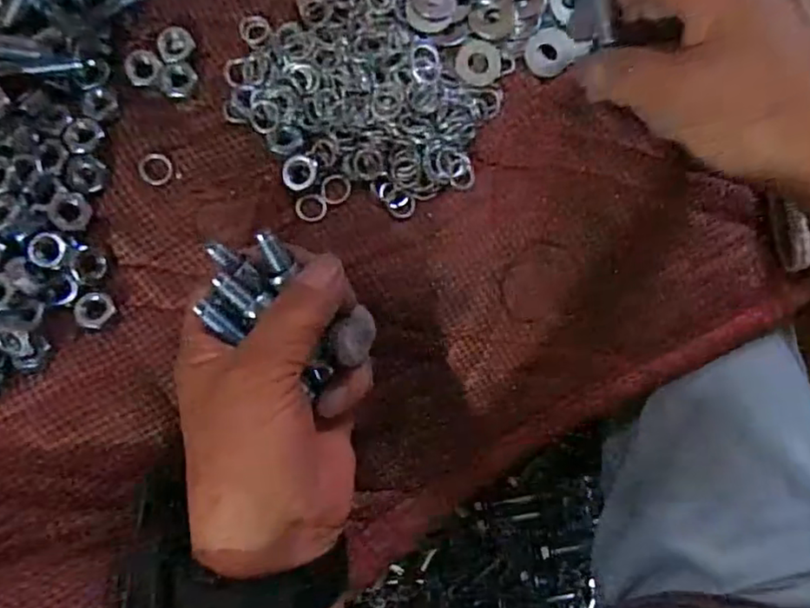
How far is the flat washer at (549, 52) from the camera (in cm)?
28.9
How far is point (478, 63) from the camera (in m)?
0.29
